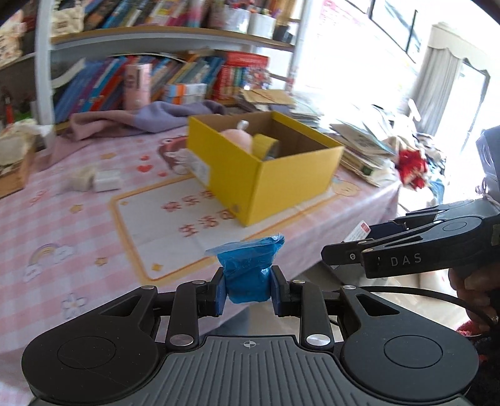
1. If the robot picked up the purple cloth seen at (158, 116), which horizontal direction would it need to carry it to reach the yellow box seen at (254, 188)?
right
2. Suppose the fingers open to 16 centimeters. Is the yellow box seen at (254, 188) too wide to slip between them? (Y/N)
Y
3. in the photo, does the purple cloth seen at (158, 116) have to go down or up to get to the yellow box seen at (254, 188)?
down
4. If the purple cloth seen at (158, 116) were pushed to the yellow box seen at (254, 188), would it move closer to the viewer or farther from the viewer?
closer
